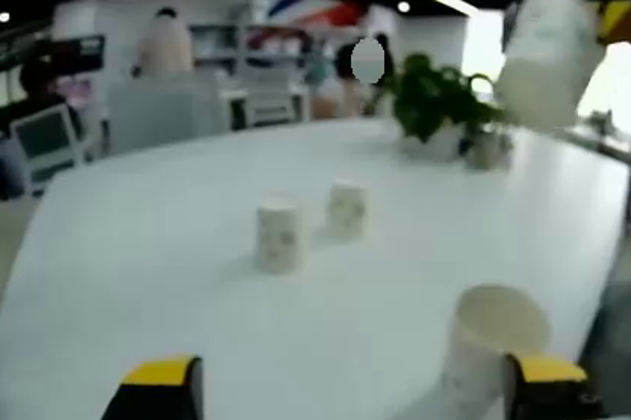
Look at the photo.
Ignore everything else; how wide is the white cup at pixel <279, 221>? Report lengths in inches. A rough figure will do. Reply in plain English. The breadth of the white cup at pixel <279, 221> is about 2 inches.
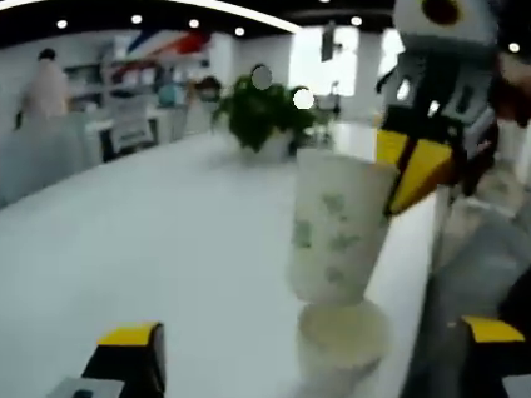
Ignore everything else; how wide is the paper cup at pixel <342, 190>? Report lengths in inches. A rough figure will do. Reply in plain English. The breadth of the paper cup at pixel <342, 190> is about 2 inches.
